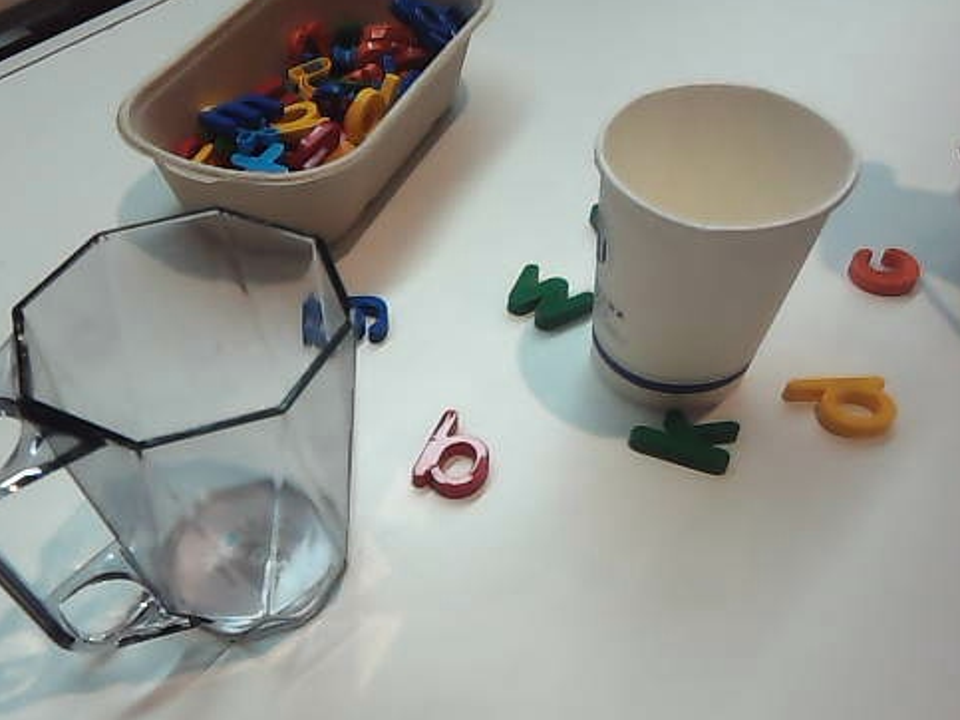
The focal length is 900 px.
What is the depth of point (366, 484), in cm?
30.3
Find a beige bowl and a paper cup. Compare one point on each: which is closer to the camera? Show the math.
Beige bowl: at (362, 183), depth: about 36.3 cm
Paper cup: at (710, 235), depth: about 24.7 cm
Comparison: 24.7 < 36.3
Closer to the camera: paper cup
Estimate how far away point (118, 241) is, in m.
0.229
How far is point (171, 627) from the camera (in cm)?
25.4
